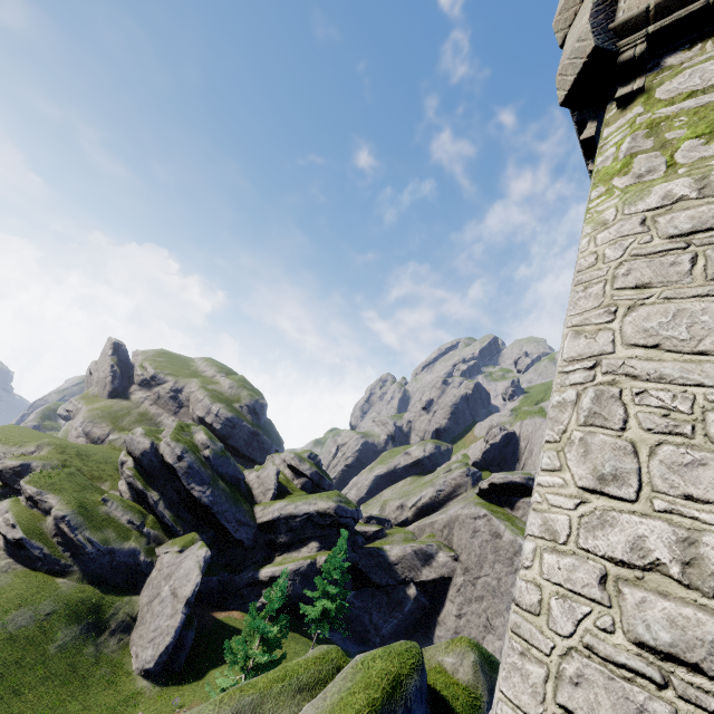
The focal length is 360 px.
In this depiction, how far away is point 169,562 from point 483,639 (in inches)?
1241

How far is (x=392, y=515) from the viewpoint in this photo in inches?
2140

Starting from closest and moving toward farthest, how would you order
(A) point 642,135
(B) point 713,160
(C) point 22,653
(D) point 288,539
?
1. (B) point 713,160
2. (A) point 642,135
3. (C) point 22,653
4. (D) point 288,539

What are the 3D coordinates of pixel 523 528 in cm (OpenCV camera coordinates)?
(1853, 1902, 3966)

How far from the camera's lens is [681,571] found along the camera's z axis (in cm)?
246

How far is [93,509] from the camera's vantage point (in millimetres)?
34562

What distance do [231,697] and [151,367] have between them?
7658 cm

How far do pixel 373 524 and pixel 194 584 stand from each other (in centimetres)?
2461

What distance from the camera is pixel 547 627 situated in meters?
2.80

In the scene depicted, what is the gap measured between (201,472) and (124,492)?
29.2ft

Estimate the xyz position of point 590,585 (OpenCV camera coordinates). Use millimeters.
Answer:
(1782, 1740, 2723)

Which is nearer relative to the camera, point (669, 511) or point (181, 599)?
point (669, 511)

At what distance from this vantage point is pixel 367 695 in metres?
5.09

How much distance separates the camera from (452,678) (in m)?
6.65

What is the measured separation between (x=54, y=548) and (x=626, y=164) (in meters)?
44.3

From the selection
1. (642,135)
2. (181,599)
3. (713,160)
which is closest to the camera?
(713,160)

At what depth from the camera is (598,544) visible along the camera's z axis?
2.81m

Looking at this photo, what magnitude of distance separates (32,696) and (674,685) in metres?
35.2

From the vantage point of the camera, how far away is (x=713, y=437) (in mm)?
2693

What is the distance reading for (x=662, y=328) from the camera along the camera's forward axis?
10.8 feet

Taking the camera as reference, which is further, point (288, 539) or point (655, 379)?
point (288, 539)

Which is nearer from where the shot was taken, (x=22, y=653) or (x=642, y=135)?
(x=642, y=135)

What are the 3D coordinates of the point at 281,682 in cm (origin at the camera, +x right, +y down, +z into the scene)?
(-127, 548, 602)
